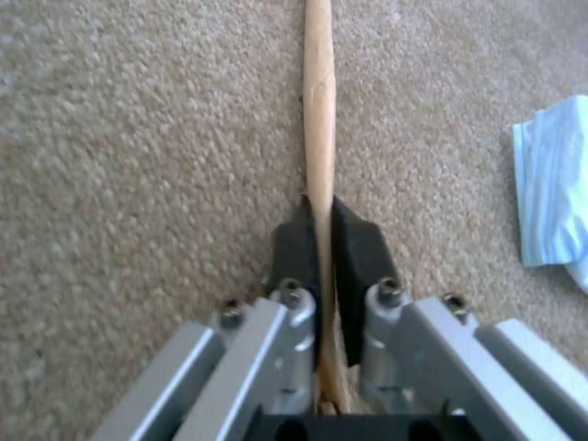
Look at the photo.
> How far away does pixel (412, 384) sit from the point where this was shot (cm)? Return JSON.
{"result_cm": 7.9}
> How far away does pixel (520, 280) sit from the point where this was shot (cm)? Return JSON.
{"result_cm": 16.8}
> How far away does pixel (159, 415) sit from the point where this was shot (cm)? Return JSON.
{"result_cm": 5.9}
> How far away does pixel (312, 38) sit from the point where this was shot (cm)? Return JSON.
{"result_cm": 16.6}
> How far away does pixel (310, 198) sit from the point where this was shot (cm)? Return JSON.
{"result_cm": 13.4}
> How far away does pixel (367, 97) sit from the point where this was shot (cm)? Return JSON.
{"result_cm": 18.0}
